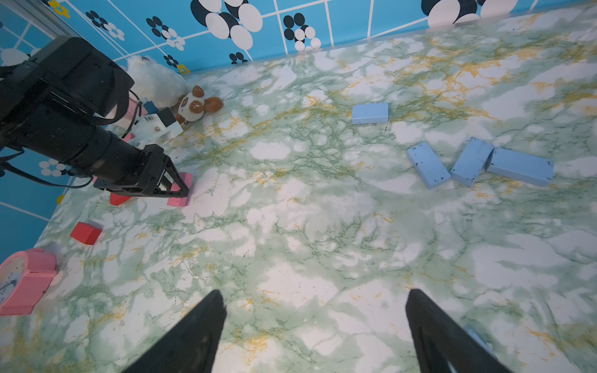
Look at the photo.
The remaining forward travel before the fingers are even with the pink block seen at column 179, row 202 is 10 in.
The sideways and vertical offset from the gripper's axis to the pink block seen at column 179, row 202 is 10 in to the left and 5 in down.
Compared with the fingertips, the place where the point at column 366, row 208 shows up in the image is higher.
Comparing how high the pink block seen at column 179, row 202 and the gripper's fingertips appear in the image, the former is higher.
